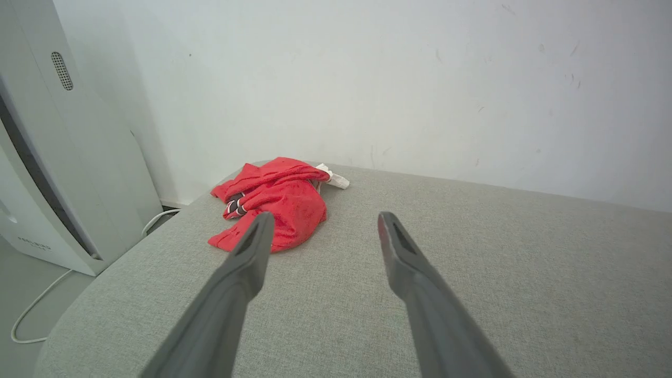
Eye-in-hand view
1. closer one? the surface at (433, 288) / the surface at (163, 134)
surface at (433, 288)
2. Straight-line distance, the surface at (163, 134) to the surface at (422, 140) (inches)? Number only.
33.9
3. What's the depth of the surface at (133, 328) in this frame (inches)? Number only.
9.9
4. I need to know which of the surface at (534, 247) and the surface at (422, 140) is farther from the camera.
surface at (422, 140)
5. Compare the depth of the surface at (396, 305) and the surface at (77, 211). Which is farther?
surface at (77, 211)
